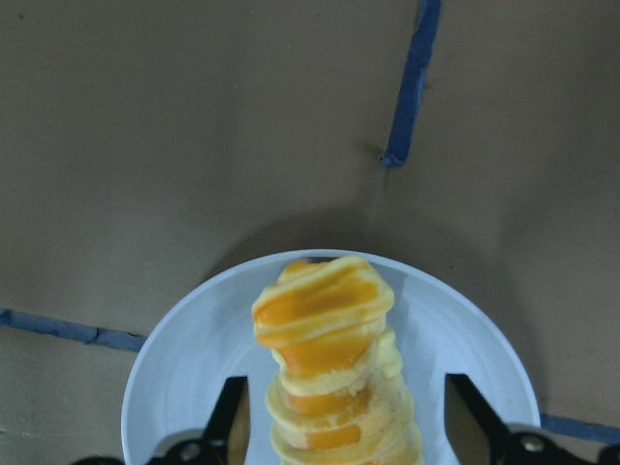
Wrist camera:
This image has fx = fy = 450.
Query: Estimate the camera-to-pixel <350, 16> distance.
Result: About 7.7 inches
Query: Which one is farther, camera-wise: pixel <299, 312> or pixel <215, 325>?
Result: Pixel <215, 325>
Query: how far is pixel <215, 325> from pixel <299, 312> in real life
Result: About 2.3 inches
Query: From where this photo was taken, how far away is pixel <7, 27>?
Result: About 8.2 inches
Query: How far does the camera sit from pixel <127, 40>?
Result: About 8.1 inches
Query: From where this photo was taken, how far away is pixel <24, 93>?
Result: About 8.5 inches
